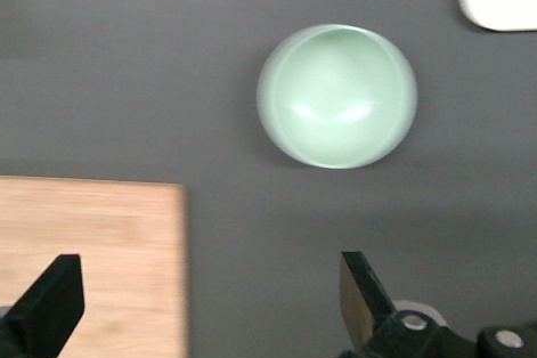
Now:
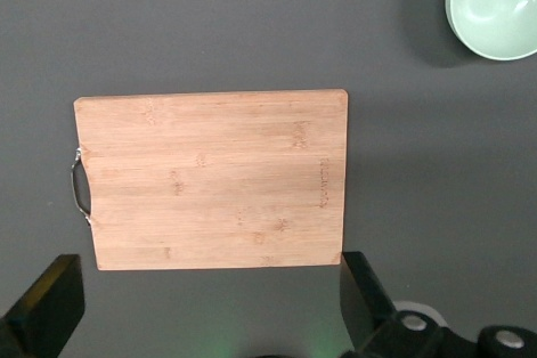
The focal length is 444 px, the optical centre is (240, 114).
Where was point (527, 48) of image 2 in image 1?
[357, 156]
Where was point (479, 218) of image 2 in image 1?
[341, 344]
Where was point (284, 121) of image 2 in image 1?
[113, 214]
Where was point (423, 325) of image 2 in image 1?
on the gripper
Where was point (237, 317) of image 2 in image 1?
out of view
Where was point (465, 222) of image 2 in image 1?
[325, 347]
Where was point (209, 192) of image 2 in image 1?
hidden
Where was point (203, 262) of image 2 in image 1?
out of view
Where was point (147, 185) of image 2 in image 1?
out of view
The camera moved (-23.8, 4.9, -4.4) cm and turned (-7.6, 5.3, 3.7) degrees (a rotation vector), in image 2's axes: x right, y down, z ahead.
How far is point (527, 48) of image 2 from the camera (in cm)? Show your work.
In image 1: (357, 156)
Lens distortion: small
Without the rotation = (357, 156) rotated by (7.6, -5.3, -3.7) degrees = (314, 91)
Parallax in x = 314 − 527 = -213 px
Pixels from centre = 314 − 240 = 74 px
Depth = (focal length × move right − pixels from centre × move ahead) ÷ parallax = (444 × (-23.8) − 74 × (-4.4)) ÷ (-213) = (-10567.2 − (-325.6)) ÷ (-213) = -10241.6 ÷ (-213) = 48.1 cm
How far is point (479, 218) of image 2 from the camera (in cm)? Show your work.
In image 1: (341, 344)
Lens distortion: small
Without the rotation = (341, 344) rotated by (7.6, -5.3, -3.7) degrees = (306, 265)
Parallax in x = 306 − 479 = -173 px
Pixels from centre = 306 − 240 = 66 px
Depth = (focal length × move right − pixels from centre × move ahead) ÷ parallax = (444 × (-23.8) − 66 × (-4.4)) ÷ (-173) = (-10567.2 − (-290.4)) ÷ (-173) = -10276.8 ÷ (-173) = 59.4 cm
